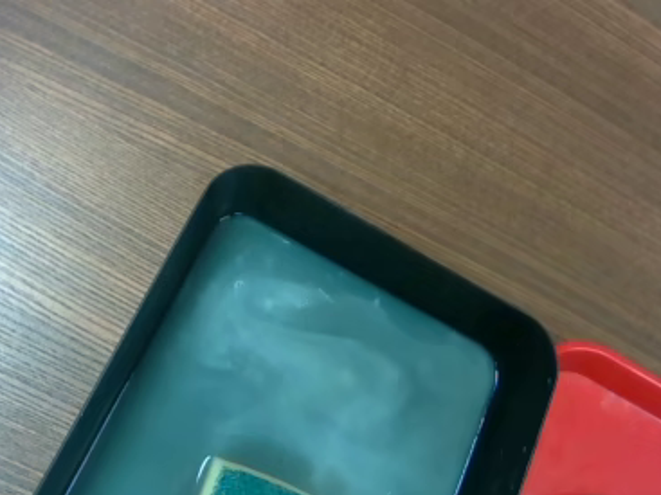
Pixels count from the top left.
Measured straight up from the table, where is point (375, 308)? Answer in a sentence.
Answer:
It's 0.0 cm up.
